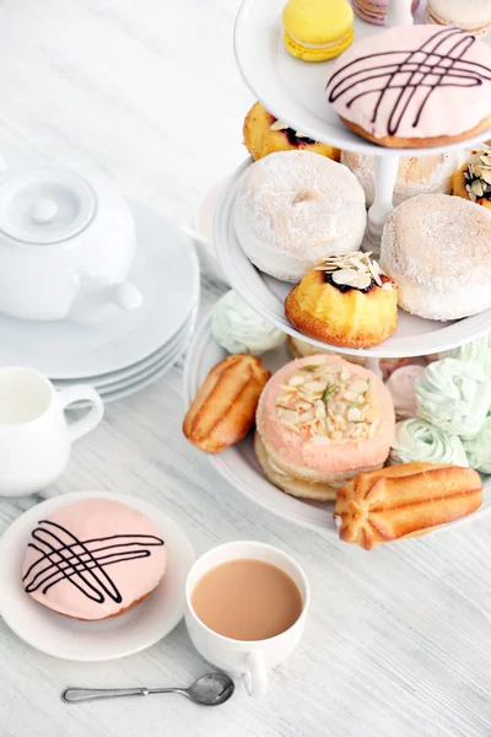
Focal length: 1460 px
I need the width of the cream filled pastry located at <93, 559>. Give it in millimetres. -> 107 millimetres
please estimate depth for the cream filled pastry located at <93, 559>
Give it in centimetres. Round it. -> 108 centimetres
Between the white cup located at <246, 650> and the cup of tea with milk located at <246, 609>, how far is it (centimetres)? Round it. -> 5 centimetres
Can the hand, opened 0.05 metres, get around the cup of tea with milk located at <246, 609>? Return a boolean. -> false
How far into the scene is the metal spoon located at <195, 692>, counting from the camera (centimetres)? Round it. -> 109 centimetres
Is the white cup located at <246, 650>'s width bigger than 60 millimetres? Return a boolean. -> true
